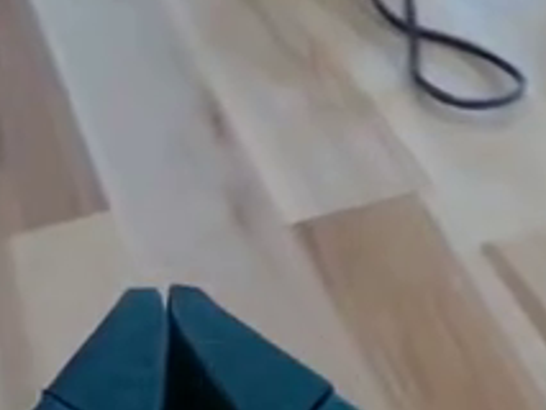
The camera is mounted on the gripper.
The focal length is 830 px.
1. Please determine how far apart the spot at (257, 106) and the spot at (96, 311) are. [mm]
Around 87 millimetres, point to point.
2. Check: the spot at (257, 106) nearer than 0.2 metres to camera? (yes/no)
No
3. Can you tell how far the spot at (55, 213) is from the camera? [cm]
Roughly 22.2 centimetres.
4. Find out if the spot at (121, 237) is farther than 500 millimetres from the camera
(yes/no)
No
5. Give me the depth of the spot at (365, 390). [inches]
About 8.0 inches.
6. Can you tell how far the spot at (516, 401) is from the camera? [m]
Estimated at 0.206 metres.
